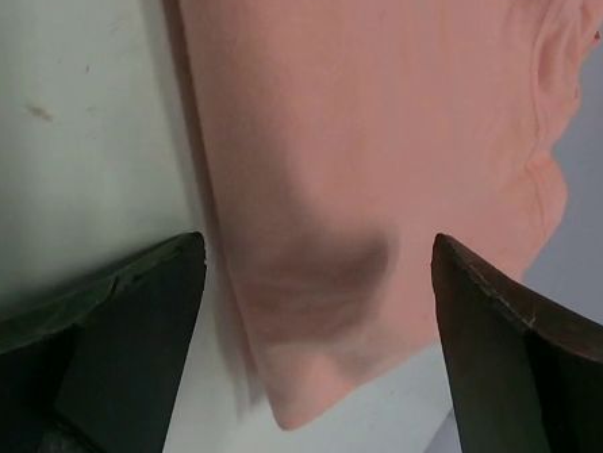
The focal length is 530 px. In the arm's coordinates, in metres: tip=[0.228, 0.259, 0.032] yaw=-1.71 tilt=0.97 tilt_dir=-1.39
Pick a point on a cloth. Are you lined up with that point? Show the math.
Cloth: at (394, 14)
Where the gripper would land if lowered vertically: (315, 245)
Error right in the picture ~ 0.043 m
Error up in the picture ~ 0.052 m
Picture right, in the arm's axes = (cos(yaw), sin(yaw)) = (cos(-1.71), sin(-1.71)) = (-0.139, -0.990)
Picture up, in the arm's axes = (-sin(yaw), cos(yaw)) = (0.990, -0.139)
Move = error right * picture right + error up * picture up = 0.043 * (-0.139, -0.990) + 0.052 * (0.990, -0.139) = (0.046, -0.050) m
Target = tip + move = (0.228, 0.259) + (0.046, -0.050) = (0.274, 0.209) m
Length of the move = sqrt(0.046**2 + (-0.050)**2) = 0.068 m
Lined up (within 0.02 m)? 0.068 >= 0.02, so no
